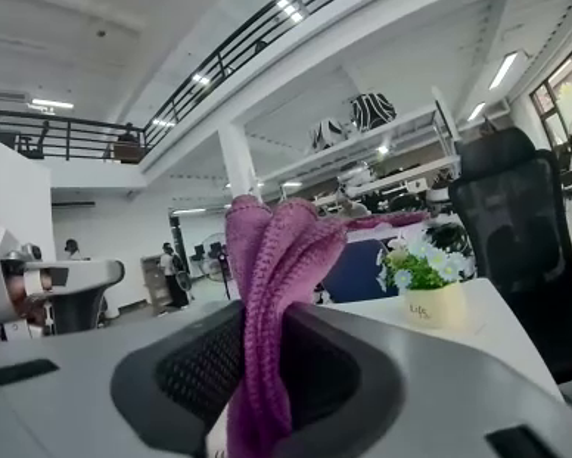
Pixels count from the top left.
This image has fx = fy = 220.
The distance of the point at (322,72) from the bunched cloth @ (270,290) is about 236 cm.
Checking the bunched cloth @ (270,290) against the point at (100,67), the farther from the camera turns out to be the point at (100,67).
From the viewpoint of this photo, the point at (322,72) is 185 cm away.
